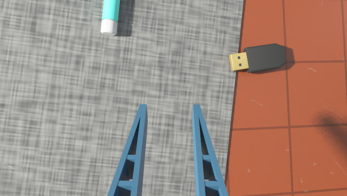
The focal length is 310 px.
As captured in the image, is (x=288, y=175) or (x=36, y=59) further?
(x=288, y=175)

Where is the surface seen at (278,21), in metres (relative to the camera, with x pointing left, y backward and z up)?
(-0.081, -0.239, 0.059)

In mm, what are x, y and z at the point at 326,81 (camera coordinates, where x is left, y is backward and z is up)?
(-119, -243, 13)

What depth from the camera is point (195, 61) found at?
8.95 inches

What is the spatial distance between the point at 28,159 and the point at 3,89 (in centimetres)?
4.9

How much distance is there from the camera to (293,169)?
0.236 meters

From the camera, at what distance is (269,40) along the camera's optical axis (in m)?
0.238

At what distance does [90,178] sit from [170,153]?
5.8 cm

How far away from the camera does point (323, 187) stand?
0.239 meters

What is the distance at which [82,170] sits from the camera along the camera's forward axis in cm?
21.4

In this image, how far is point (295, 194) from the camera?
0.236 meters

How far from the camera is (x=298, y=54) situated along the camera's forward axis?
240 millimetres

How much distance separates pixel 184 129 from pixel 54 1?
128mm

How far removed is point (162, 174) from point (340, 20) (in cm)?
18.3

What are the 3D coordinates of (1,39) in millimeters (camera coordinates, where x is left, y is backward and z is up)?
(116, -210, 39)

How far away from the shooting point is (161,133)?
0.728ft

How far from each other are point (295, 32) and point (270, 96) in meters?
0.054

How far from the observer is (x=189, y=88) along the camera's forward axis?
0.226m

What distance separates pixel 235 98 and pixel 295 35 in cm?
6.9
